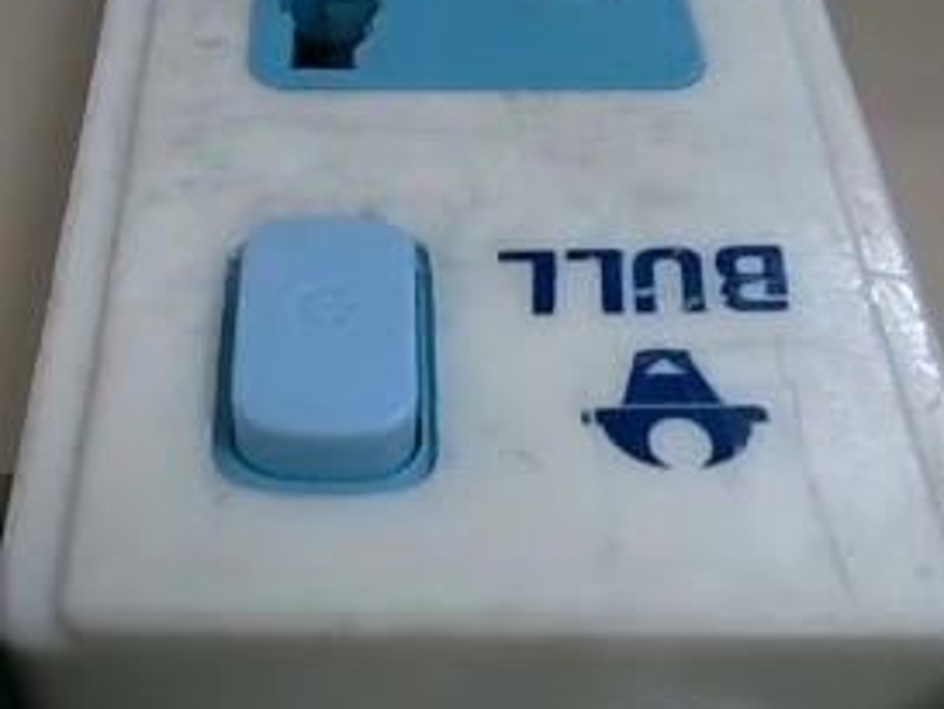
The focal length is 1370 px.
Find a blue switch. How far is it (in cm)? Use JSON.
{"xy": [326, 330], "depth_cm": 8.0}
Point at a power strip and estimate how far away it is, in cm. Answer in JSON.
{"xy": [496, 479], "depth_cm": 7.8}
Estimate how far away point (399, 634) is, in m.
0.073
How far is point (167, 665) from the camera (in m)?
0.075
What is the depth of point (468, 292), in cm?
8.6
